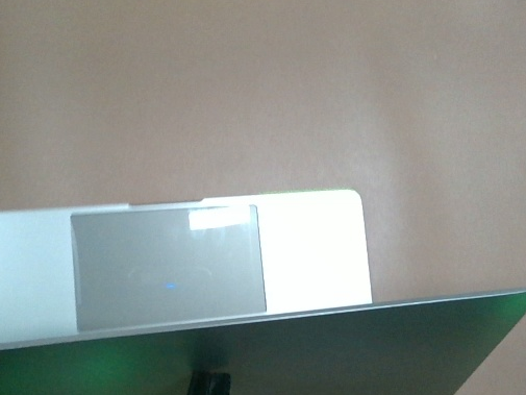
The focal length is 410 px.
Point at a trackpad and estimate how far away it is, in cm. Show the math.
Position in the image: (169, 266)
Opposite edges: (75, 273), (260, 259)
Apparent span = sqrt((260 - 75)**2 + (273 - 259)**2) = 186 px
Physical span ~ 13.3 cm
Depth = focal length * physical span / apparent span = 410 * 13.3 / 186 = 29.3 cm
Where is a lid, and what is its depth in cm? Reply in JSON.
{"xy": [348, 367], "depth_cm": 17.7}
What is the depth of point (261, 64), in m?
0.324
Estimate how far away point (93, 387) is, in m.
0.155
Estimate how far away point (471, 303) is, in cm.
16.2
